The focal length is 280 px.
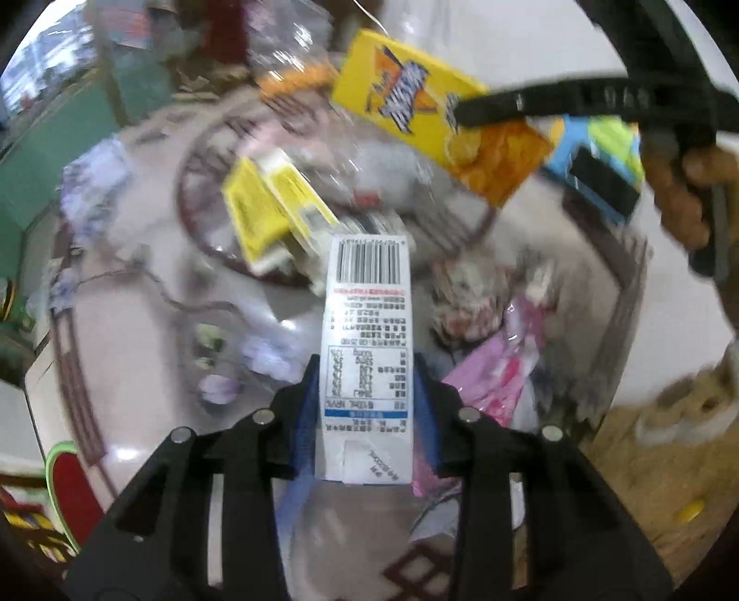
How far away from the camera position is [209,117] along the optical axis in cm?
36.6

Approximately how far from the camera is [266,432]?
7.1cm

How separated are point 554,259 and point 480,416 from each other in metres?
0.301

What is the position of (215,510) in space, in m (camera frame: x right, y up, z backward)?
(-0.114, -0.165, -0.141)

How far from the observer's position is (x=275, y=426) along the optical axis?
74 millimetres

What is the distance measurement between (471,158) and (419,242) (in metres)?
0.134

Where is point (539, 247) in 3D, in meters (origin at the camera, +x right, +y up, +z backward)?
(0.208, 0.052, -0.298)

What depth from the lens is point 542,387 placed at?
0.707ft

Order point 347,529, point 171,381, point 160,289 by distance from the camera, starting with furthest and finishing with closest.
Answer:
point 160,289 > point 171,381 > point 347,529

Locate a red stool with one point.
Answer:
(69, 490)

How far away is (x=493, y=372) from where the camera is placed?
184mm

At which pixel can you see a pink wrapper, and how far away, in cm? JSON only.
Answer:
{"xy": [499, 379], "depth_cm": 18.1}

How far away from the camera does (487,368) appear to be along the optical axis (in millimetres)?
187

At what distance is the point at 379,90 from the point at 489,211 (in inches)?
8.81

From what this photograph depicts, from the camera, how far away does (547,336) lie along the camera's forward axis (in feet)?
0.677

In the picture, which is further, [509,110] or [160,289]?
[160,289]

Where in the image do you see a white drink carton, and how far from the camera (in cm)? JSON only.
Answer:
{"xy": [366, 324], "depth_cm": 11.5}

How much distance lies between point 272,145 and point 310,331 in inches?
8.93

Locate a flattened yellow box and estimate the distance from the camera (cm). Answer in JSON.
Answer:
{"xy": [272, 208], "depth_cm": 18.8}

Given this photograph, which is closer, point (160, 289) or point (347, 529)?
point (347, 529)

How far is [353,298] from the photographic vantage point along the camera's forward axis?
0.396 feet
